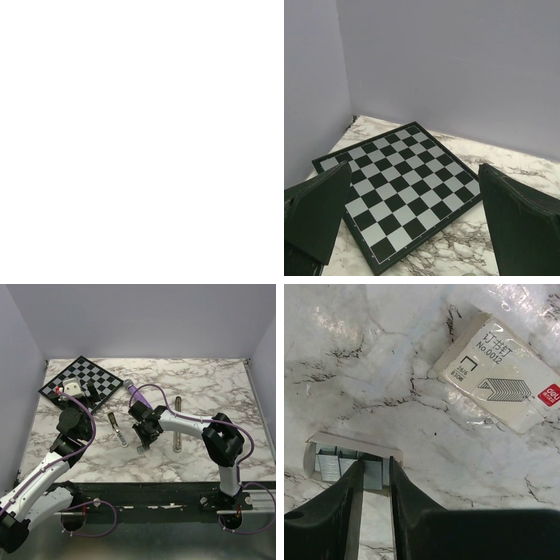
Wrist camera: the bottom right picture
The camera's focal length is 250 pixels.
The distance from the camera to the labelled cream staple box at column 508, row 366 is 10.6 cm.
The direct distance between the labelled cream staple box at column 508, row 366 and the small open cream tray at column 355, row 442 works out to 9.2 cm.
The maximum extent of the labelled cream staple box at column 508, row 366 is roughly 5.4 cm.
